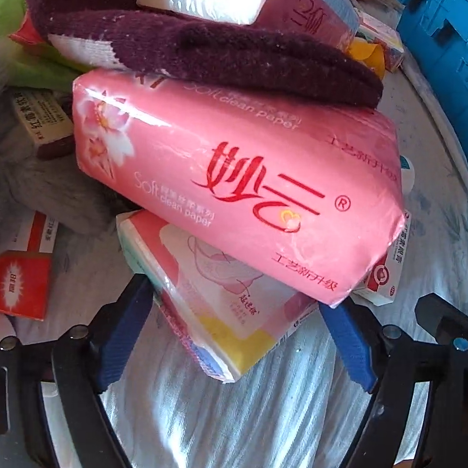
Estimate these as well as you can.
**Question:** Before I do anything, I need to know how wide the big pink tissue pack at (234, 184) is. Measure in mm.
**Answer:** ~47 mm

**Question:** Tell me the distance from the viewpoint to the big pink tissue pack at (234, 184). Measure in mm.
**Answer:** ~68 mm

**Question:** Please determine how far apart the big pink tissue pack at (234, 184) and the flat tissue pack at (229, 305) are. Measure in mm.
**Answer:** ~48 mm

